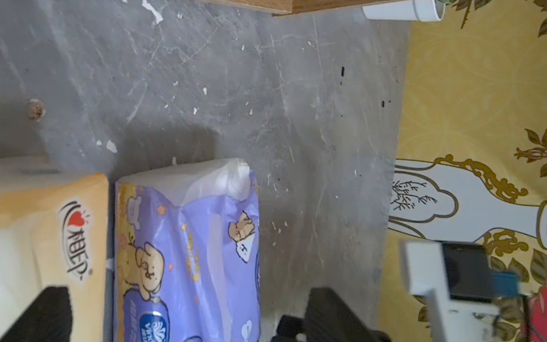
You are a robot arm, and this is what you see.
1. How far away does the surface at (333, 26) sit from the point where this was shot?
0.471 metres
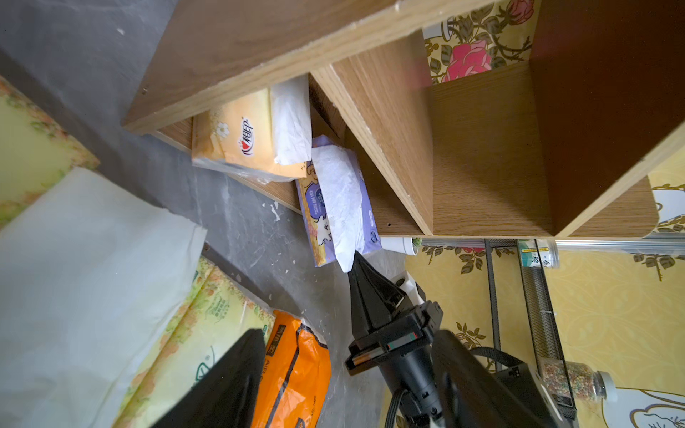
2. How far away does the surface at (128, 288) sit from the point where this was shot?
0.131 metres
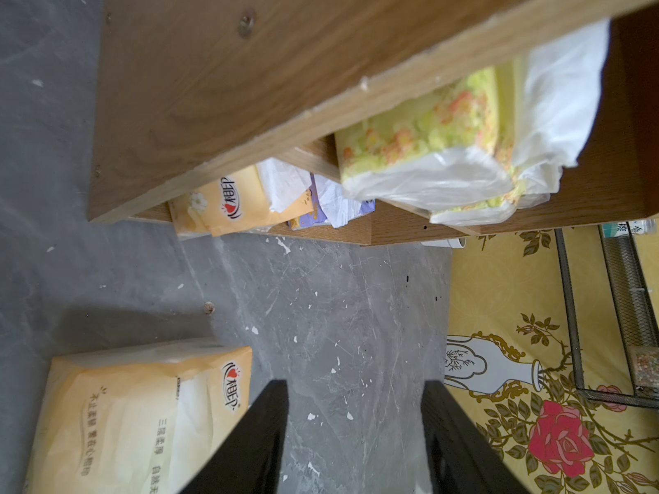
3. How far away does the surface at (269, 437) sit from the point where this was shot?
0.085 metres
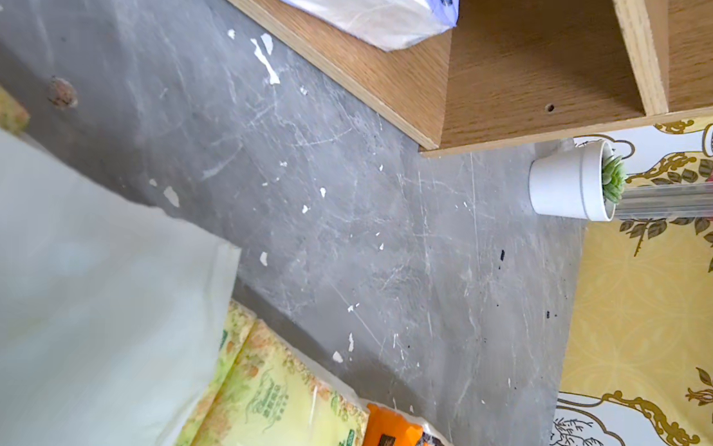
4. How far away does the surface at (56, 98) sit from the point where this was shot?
0.172 metres
